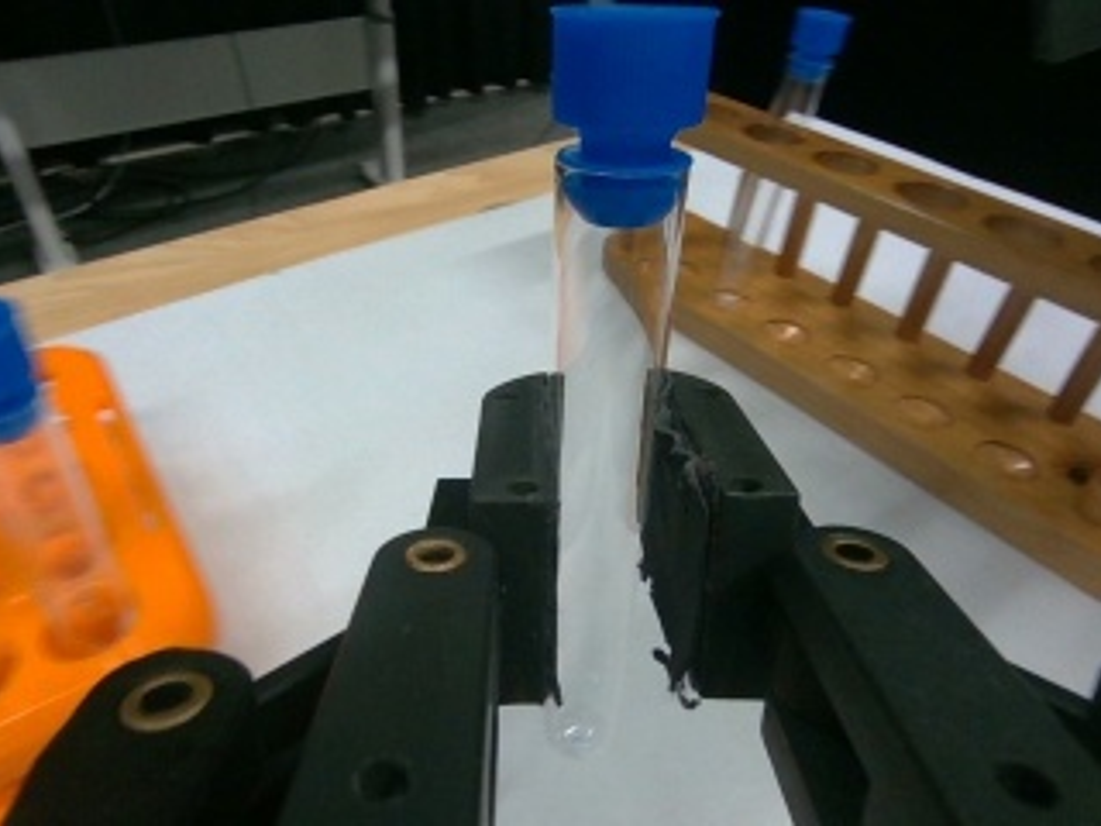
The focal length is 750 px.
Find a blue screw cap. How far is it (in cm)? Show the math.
Pixel: (634, 49)
Edges: (559, 117), (700, 117)
Apparent size = 700 - 559 = 141 px
Physical size ~ 1.2 cm
Distance from the camera = focal length * physical size / apparent size = 750 * 1.2 / 141 = 6.4 cm
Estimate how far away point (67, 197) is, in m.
1.689
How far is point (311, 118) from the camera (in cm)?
206.2
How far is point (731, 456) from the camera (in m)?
0.081
